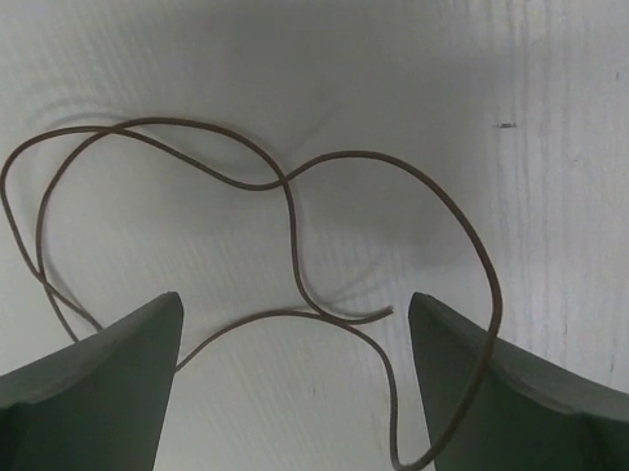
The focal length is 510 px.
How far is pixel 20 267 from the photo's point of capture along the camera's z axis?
189 mm

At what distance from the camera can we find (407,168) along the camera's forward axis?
150mm

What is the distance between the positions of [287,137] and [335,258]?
0.044 m

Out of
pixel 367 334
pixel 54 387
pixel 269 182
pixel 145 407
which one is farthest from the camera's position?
pixel 367 334

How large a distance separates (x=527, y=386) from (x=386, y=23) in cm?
9.5

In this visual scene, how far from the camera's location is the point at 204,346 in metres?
0.196

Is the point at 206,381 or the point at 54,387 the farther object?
the point at 206,381

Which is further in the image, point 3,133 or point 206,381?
point 206,381

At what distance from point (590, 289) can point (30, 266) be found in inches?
7.80

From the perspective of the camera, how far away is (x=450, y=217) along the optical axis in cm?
15.6

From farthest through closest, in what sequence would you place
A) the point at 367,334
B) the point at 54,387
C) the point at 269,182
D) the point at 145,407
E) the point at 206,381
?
1. the point at 206,381
2. the point at 367,334
3. the point at 269,182
4. the point at 145,407
5. the point at 54,387

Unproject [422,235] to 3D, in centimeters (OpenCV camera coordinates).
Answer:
(3.4, 0.0, 16.0)

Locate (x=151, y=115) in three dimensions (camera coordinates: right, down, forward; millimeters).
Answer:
(-50, -36, 152)

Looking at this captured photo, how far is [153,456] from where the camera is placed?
12.1cm

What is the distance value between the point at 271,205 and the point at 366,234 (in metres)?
0.032

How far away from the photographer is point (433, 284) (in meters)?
0.169

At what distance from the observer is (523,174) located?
14.7 cm

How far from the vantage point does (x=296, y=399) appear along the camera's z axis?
20.4 cm

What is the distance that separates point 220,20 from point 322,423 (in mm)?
158

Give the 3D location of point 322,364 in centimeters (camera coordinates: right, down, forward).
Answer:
(0.3, 5.0, 19.3)

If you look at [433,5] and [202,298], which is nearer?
[433,5]

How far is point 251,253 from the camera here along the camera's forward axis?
17.2 cm

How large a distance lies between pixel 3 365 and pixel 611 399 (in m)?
0.236
